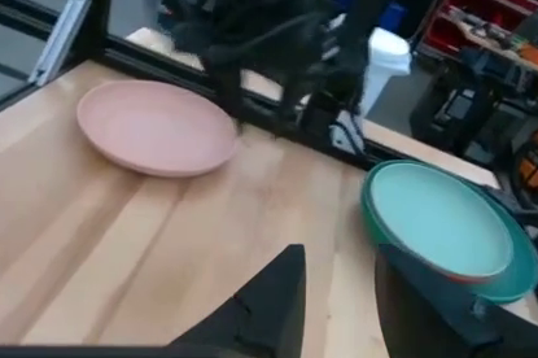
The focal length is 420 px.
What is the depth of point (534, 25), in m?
3.17
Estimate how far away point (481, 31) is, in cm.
284.4
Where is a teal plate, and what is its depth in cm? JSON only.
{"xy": [432, 212], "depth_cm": 56.7}
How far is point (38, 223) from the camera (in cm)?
38.6
